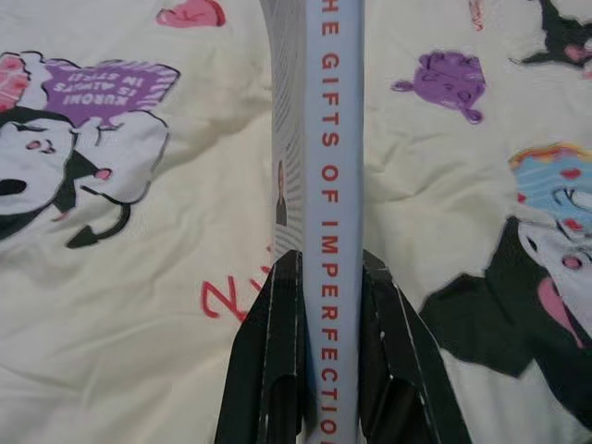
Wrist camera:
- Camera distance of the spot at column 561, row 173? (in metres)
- 0.314 m
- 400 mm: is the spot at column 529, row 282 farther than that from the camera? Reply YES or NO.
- NO
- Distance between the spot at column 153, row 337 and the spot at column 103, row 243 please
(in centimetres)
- 6.8 cm
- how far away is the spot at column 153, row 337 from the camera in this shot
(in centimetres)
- 19.8 cm
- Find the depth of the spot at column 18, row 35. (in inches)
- 14.7 in
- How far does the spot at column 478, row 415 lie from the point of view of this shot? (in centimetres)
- 17.2 cm
